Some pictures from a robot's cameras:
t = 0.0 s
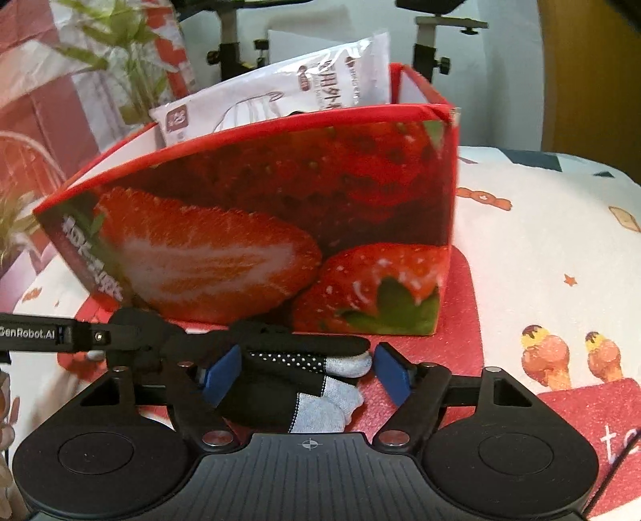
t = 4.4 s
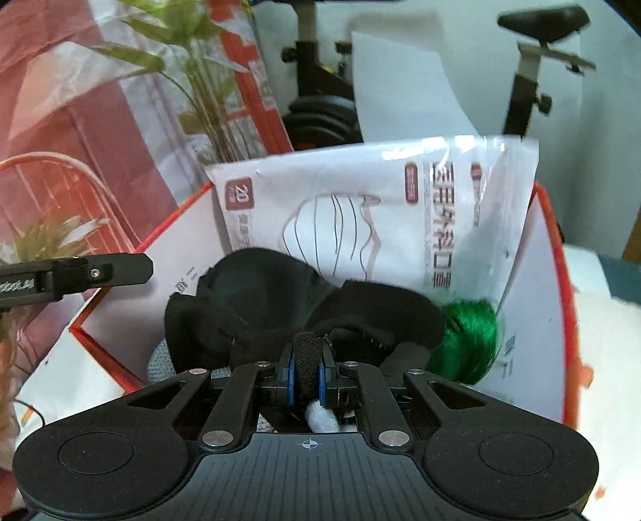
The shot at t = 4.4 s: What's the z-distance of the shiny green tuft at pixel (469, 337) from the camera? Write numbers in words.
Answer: Eighteen centimetres.
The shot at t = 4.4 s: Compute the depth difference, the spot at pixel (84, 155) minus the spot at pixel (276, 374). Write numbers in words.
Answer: Twenty-six centimetres.
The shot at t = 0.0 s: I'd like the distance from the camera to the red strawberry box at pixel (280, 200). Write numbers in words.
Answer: Twelve centimetres.
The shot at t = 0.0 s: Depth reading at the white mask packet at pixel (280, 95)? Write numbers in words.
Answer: Twenty-five centimetres.
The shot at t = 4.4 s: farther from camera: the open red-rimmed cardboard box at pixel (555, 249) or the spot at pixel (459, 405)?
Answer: The open red-rimmed cardboard box at pixel (555, 249).
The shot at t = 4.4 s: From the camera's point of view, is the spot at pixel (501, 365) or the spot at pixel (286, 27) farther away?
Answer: The spot at pixel (286, 27).
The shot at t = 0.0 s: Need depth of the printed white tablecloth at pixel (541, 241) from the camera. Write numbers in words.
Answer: Nineteen centimetres.
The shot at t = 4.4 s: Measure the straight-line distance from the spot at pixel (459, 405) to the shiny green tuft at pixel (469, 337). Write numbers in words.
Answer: Twelve centimetres.
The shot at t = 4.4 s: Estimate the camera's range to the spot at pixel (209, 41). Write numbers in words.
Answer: Forty-seven centimetres.
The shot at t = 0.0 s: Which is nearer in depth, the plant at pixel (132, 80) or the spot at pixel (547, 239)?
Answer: The spot at pixel (547, 239).
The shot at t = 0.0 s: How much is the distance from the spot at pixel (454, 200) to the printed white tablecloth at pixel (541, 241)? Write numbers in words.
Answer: Sixteen centimetres.
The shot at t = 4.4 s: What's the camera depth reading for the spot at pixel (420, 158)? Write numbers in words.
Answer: Nineteen centimetres.
